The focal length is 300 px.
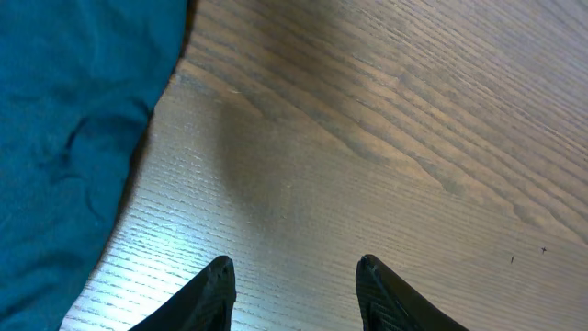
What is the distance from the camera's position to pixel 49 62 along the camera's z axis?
0.16m

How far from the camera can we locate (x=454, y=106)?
251 mm

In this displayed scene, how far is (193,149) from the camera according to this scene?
0.653 ft

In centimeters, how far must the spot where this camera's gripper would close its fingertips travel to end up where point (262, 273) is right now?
12.6

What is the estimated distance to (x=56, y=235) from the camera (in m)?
0.16

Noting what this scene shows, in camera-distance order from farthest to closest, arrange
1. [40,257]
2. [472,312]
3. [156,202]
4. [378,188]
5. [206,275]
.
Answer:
[472,312]
[378,188]
[156,202]
[40,257]
[206,275]

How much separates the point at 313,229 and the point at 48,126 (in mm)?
170

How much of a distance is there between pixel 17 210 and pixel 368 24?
251 millimetres

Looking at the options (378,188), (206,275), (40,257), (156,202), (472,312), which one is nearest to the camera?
(206,275)

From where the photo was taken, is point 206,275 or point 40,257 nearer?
point 206,275

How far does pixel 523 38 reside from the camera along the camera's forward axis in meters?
0.27

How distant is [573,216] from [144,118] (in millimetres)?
386

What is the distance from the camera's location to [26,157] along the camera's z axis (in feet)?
0.49

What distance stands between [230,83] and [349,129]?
0.09 meters

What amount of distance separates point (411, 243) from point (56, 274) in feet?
0.78

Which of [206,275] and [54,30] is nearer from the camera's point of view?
[206,275]

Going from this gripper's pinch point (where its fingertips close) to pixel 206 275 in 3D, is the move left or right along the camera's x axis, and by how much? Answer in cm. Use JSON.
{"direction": "left", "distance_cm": 2.2}

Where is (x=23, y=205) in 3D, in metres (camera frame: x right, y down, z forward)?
(-0.139, 0.020, 0.151)

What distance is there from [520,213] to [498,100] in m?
0.10

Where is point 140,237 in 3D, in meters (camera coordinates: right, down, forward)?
(-0.101, 0.046, 0.191)

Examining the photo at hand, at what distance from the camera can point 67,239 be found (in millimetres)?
160

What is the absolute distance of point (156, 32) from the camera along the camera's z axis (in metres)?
0.17

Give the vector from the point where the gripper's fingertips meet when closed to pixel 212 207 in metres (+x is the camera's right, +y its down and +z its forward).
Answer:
(-0.056, -0.006, 0.107)

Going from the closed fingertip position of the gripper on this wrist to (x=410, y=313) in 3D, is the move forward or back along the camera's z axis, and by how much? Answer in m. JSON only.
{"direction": "back", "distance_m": 0.037}

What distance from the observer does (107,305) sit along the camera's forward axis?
0.19 m

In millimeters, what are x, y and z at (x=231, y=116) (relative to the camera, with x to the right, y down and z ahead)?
(-45, -34, 205)

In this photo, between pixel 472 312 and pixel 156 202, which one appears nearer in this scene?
pixel 156 202
